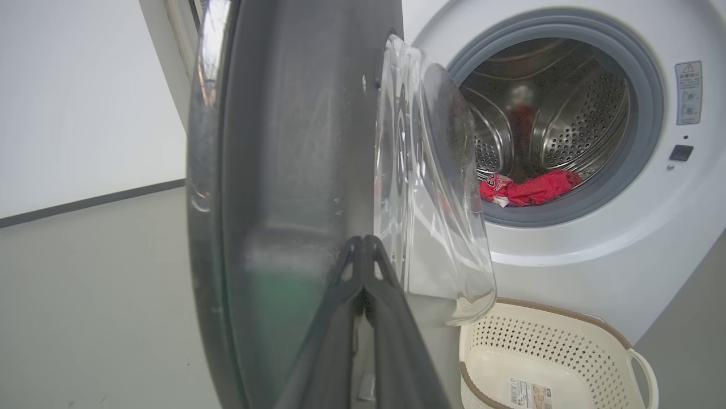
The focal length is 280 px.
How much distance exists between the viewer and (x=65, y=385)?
2.018 feet

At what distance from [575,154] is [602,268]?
0.37 m

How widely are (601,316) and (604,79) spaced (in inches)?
20.84

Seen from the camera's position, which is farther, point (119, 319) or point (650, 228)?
point (119, 319)

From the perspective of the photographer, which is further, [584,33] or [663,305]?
[663,305]

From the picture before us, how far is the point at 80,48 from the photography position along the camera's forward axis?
1162 millimetres

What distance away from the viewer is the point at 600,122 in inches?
25.55

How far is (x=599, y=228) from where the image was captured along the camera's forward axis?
0.47 m

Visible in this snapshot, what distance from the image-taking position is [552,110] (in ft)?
2.25

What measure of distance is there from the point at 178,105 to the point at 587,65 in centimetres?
167.4

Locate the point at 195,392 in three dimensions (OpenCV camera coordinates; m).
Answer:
(-0.378, 0.388, 0.600)

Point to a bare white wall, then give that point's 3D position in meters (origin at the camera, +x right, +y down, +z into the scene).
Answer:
[85, 86], at (-1.340, -0.648, 1.234)

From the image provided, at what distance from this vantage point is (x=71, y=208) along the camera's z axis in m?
1.40

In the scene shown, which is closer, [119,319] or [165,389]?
[165,389]

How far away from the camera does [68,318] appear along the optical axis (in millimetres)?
798

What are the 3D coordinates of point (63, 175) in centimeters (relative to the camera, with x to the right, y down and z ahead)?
(-158.4, -23.9, 135.8)

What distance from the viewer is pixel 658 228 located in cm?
41.3

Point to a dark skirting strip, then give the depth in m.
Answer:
[90, 202], 1.425 m

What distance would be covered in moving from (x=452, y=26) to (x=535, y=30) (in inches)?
4.45
